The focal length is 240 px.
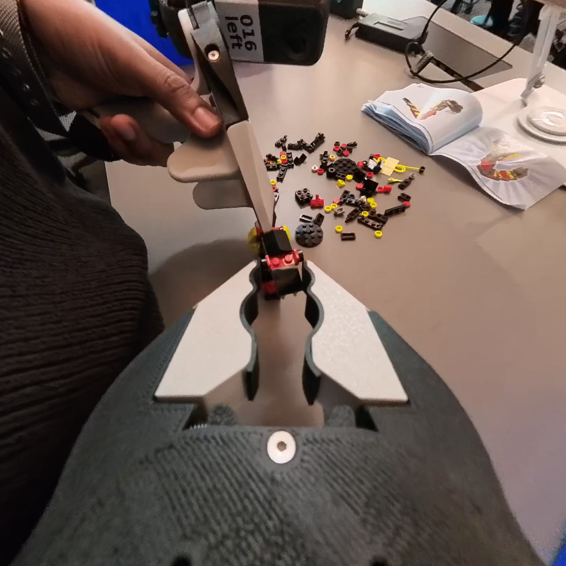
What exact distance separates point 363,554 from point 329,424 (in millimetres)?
22

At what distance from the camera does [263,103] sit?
1.289 ft

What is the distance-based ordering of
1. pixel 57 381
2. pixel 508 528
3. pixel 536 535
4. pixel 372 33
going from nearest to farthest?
pixel 508 528 < pixel 57 381 < pixel 536 535 < pixel 372 33

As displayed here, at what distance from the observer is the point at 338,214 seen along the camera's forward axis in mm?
278

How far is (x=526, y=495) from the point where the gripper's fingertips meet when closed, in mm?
235

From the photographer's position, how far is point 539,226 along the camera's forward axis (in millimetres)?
267

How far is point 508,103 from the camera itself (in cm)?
36.4

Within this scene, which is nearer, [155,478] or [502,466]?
[155,478]

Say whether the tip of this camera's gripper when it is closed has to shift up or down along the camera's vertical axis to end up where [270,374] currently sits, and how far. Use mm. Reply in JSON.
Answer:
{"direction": "down", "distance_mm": 94}

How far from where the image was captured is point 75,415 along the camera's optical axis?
119 millimetres

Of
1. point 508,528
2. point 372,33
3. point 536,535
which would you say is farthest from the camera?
point 372,33

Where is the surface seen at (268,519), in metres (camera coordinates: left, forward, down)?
(0.002, 0.041, 0.040)

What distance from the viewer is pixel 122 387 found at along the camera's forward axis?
2.57 inches

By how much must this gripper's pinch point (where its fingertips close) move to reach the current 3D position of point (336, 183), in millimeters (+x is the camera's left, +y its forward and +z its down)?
(-69, 155, -114)

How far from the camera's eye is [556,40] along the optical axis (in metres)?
1.54

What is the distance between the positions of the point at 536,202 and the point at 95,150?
449 millimetres

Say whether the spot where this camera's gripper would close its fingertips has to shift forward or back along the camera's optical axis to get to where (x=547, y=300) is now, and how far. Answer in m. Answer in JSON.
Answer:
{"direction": "forward", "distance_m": 0.075}

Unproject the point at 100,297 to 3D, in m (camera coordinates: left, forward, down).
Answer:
(0.114, 0.149, 0.009)

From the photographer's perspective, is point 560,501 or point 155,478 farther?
point 560,501

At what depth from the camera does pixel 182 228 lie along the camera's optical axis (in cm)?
28.3

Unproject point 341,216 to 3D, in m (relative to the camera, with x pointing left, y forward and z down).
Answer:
(-0.069, 0.283, -0.079)

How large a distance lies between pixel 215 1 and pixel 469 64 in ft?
1.66

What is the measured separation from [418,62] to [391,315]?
1.497 ft

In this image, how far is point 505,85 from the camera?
38.6 centimetres

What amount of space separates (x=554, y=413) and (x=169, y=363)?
28.4cm

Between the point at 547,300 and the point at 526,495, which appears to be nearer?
the point at 526,495

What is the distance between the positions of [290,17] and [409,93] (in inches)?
11.42
